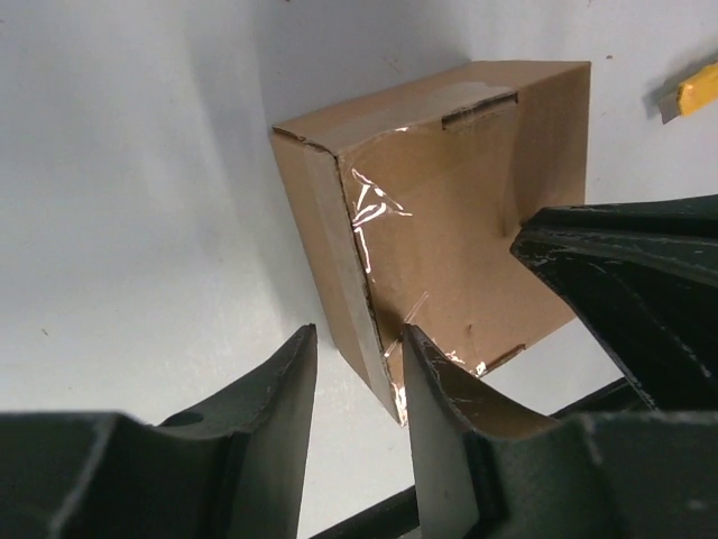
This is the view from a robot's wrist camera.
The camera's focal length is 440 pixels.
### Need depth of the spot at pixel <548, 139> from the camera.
15.2 cm

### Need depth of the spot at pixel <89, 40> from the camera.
13.1 cm

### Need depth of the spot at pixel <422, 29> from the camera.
18.0 cm

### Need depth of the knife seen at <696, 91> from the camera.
26.6 cm

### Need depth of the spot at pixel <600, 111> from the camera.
24.9 cm

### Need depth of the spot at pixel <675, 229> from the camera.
12.9 cm

